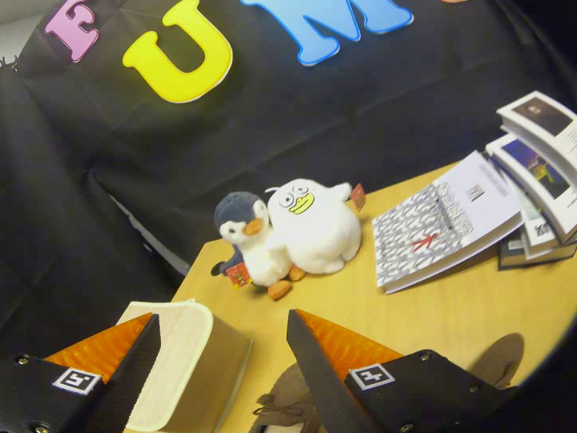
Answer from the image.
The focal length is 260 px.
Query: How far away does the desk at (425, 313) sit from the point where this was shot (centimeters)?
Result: approximately 32.9 cm
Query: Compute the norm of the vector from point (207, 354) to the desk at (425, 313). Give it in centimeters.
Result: approximately 32.8 cm
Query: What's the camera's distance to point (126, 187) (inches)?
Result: approximately 34.3 in
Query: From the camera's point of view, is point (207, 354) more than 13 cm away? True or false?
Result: true
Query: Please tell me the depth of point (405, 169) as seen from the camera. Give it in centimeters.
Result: approximately 63.7 cm
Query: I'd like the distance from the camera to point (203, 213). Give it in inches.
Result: approximately 34.5 in
